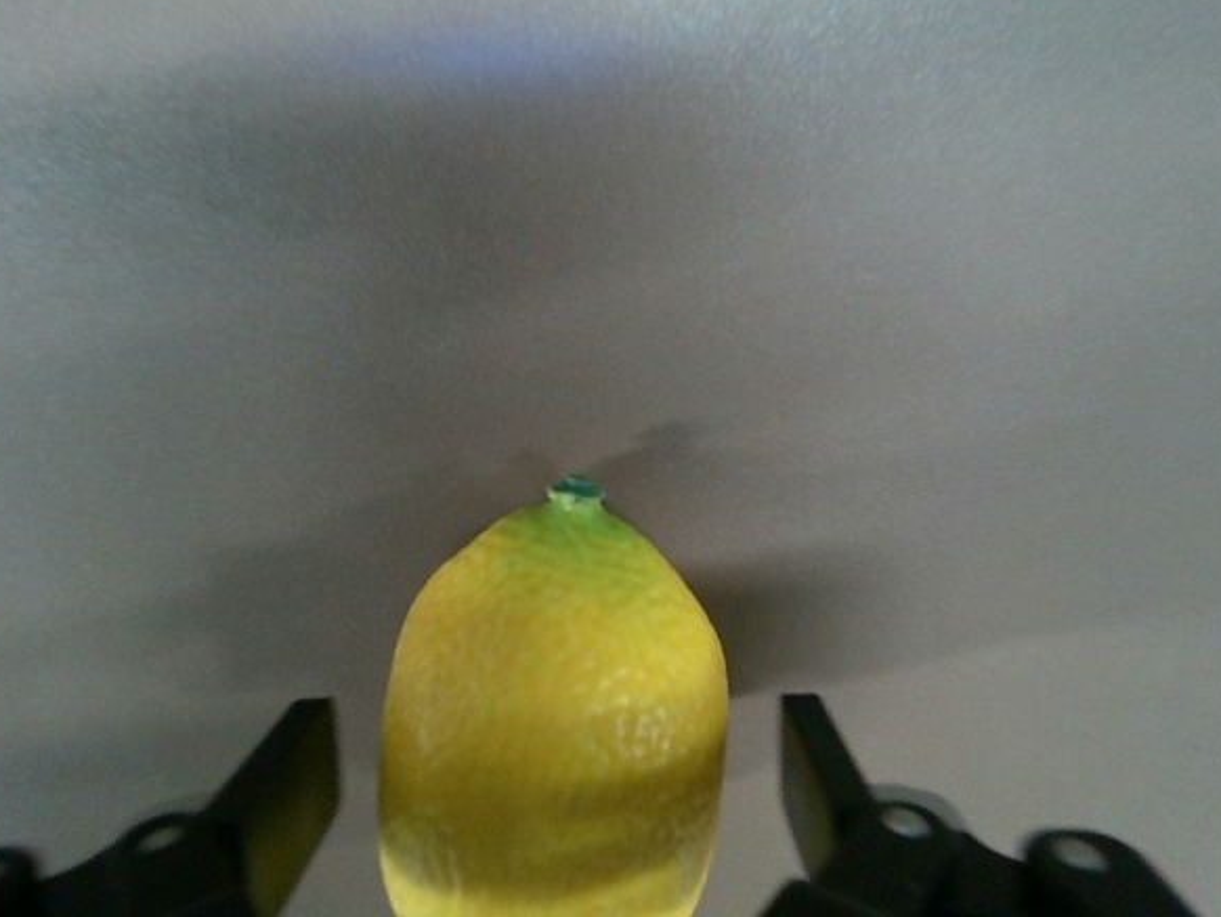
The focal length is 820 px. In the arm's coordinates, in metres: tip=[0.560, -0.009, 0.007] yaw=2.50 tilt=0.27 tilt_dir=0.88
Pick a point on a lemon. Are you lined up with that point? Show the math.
Lemon: pixel (554, 720)
Spot straight below the gripper: (564, 658)
Error right in the image ~ 0.002 m
Error up in the image ~ 0.029 m, ignoring height (the point only appears below the landing spot because of the viewpoint)
Image right, in the arm's axes = (cos(yaw), sin(yaw)) = (cos(2.50), sin(2.50)) = (-0.801, 0.598)
Image up, in the arm's axes = (-sin(yaw), cos(yaw)) = (-0.598, -0.801)
Move = error right * image right + error up * image up = 0.002 * (-0.801, 0.598) + 0.029 * (-0.598, -0.801) = (-0.019, -0.022) m
Target = tip + move = (0.560, -0.009) + (-0.019, -0.022) = (0.541, -0.031) m
Length of the move = sqrt((-0.019)**2 + (-0.022)**2) = 0.029 m
Lined up (within 0.02 m)? 0.029 >= 0.02, so no
